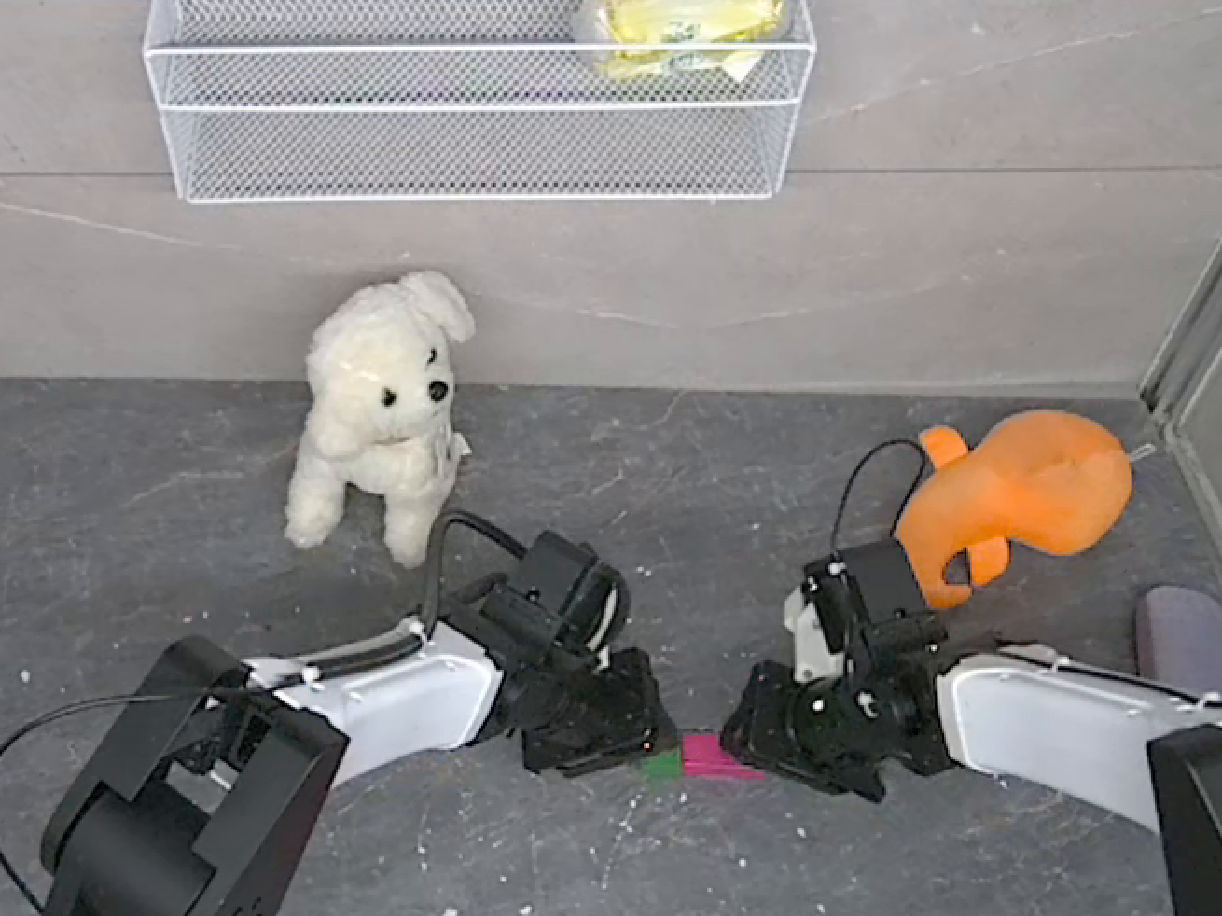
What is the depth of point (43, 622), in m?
1.083
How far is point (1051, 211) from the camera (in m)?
1.116
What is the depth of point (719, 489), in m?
1.170
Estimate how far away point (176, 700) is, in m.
0.597
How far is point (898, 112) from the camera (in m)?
1.053
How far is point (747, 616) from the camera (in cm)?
108.7
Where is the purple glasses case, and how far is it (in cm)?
(1185, 638), 103.5 cm
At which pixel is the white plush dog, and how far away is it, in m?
(383, 383), 0.982 m
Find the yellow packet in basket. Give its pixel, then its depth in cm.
(730, 32), 86.1 cm
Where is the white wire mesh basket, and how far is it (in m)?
(569, 75), 0.910 m
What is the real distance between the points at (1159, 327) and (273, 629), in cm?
83.4
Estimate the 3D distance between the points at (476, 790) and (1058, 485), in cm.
52.2
